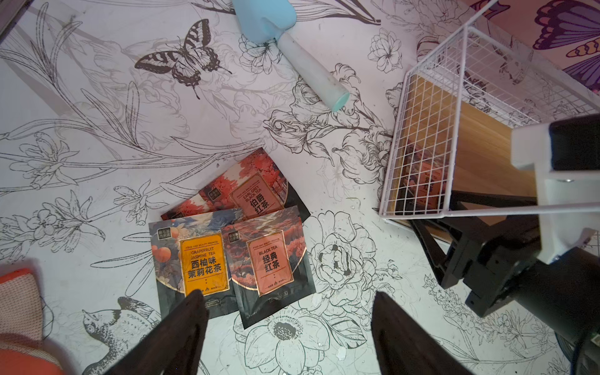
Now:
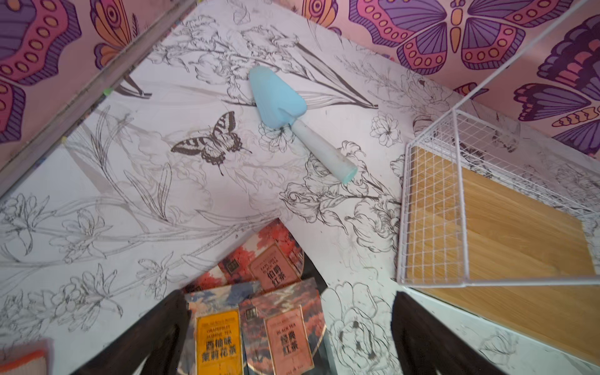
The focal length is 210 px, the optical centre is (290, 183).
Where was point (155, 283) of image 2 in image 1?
[135, 210]
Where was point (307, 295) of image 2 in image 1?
[288, 222]
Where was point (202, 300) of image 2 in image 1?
[183, 225]
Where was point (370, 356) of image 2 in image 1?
[346, 273]
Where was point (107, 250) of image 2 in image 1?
[77, 177]
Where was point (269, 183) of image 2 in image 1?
[251, 109]
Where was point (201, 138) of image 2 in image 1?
[169, 52]
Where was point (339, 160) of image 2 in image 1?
[330, 84]
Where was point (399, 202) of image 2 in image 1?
[390, 135]
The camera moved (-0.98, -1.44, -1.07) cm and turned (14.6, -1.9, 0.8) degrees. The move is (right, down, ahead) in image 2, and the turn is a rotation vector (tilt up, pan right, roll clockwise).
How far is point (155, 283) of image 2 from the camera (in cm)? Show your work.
Same point in image 1: (135, 210)
Lens distortion: small, but non-square pixels can throw off triangulation
Depth ≈ 19.6 cm
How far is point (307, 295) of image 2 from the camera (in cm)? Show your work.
Same point in image 1: (288, 222)
Lens distortion: small, but non-square pixels can throw off triangulation
Depth ≈ 20.4 cm
